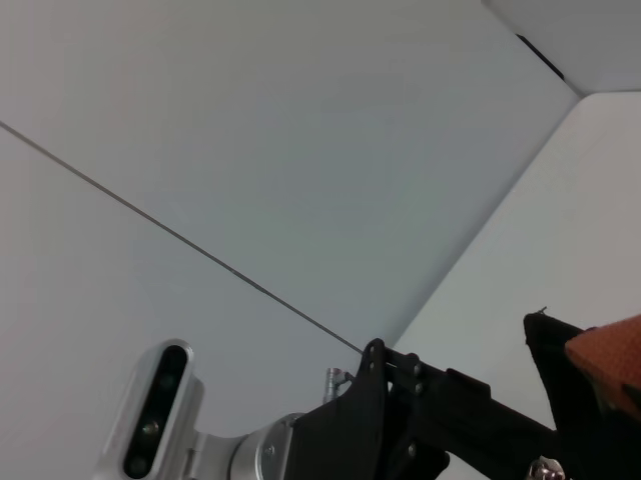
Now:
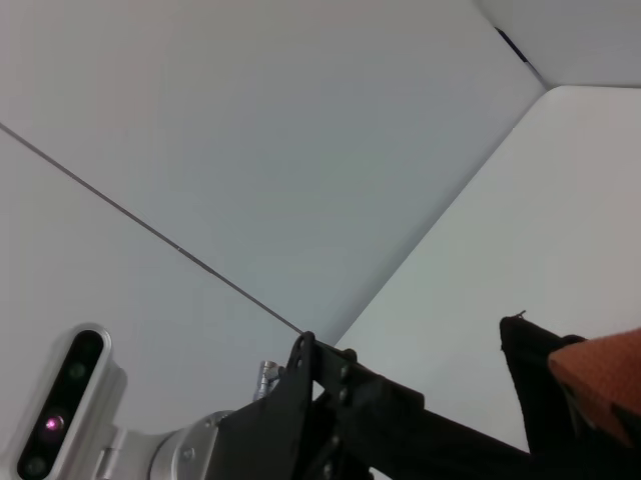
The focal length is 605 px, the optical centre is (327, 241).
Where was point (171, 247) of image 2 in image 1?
[227, 270]
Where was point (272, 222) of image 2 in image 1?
[319, 242]
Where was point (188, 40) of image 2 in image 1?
[233, 79]
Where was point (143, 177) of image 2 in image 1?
[198, 207]
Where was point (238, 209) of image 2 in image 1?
[287, 231]
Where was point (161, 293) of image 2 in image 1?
[219, 314]
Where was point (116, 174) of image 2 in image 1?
[174, 206]
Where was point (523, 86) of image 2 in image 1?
[556, 96]
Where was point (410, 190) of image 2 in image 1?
[450, 204]
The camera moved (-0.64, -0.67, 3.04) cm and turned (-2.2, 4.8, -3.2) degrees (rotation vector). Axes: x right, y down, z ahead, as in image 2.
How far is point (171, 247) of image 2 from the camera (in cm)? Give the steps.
Same point in image 1: (227, 270)
Lens distortion: small
Without the rotation = (227, 270) rotated by (2.2, -4.8, 3.2) degrees = (173, 240)
Shift in y = 240 − 247 = -7 px, too small to triangulate
Depth by eye ≈ 60.7 cm
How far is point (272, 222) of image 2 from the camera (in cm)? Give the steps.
Same point in image 1: (319, 242)
Lens distortion: small
Without the rotation = (319, 242) rotated by (2.2, -4.8, 3.2) degrees = (269, 217)
Shift in y = 217 − 222 = -5 px, too small to triangulate
Depth by eye ≈ 63.9 cm
